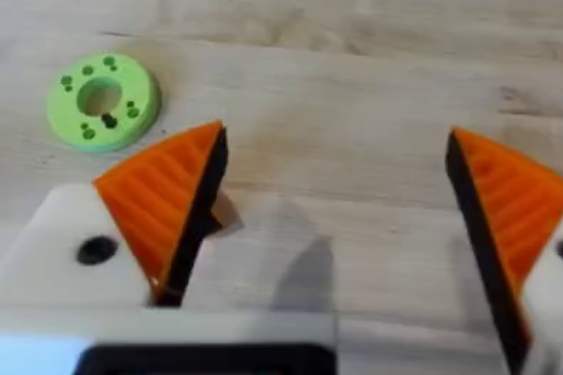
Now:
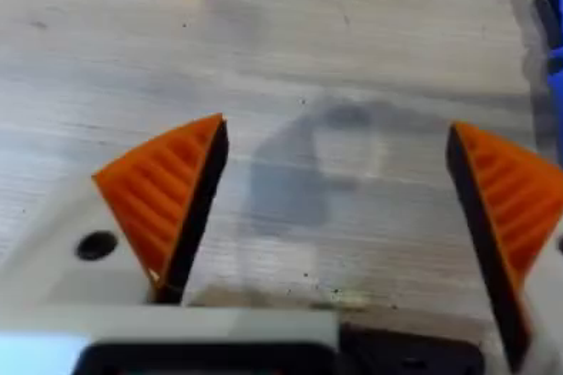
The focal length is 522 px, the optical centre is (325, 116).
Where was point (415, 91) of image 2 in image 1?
[394, 320]
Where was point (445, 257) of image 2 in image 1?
out of view
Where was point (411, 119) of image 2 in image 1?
[392, 346]
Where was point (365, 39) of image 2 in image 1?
[348, 272]
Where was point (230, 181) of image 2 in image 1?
out of view
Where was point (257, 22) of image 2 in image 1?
[255, 260]
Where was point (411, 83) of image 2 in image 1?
[390, 312]
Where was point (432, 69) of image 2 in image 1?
[408, 298]
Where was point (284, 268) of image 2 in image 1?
out of view
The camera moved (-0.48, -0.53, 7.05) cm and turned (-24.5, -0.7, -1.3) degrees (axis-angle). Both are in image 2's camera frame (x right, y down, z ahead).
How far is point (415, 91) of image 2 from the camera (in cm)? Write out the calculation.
Same point in image 1: (394, 320)
Lens distortion: small
Without the rotation = (394, 320) rotated by (24.5, 0.7, 1.3) degrees = (394, 89)
Disparity in x = 394 − 415 = -21 px
Pixels from centre = 394 − 325 = 69 px
Depth = (focal length × move right − pixels from centre × move ahead) / disparity = (522 × (-0.48) − 69 × 7.05) / (-21) = (-250.56 − 486.45) / (-21) = -737.01 / (-21) = 35.1 cm
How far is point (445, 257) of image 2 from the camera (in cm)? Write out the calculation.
Same point in image 1: out of view, so can't triangulate
Estimated depth ≈ 34.4 cm
